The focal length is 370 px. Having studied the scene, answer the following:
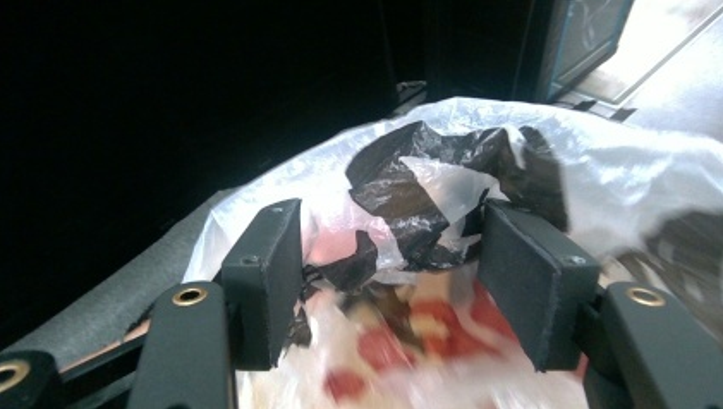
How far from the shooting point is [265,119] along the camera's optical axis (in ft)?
4.412

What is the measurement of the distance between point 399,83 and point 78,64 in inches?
46.13

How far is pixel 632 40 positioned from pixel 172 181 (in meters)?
2.189

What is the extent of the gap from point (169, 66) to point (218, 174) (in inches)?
16.44

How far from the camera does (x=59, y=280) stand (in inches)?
45.77

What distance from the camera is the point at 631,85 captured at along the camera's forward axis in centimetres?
162.4

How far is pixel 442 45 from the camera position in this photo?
1370 mm

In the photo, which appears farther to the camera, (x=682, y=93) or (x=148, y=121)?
(x=682, y=93)

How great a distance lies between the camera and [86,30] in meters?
0.875

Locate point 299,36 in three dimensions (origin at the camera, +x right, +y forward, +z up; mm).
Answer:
(-206, 1244, 560)

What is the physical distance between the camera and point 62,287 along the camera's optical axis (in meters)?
1.183

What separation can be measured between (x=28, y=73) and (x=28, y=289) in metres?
0.658

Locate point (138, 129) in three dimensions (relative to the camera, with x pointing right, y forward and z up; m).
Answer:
(-0.649, 1.079, 0.217)

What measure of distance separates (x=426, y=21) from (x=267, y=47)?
571mm

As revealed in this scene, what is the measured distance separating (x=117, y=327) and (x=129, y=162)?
1.708ft

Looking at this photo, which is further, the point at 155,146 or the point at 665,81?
the point at 665,81

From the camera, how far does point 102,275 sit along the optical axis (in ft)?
4.116

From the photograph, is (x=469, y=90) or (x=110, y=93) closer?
(x=110, y=93)

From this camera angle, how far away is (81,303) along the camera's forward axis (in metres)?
1.246

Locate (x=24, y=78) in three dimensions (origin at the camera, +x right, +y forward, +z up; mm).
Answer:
(-772, 851, 290)

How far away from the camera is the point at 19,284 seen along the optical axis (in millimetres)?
1086
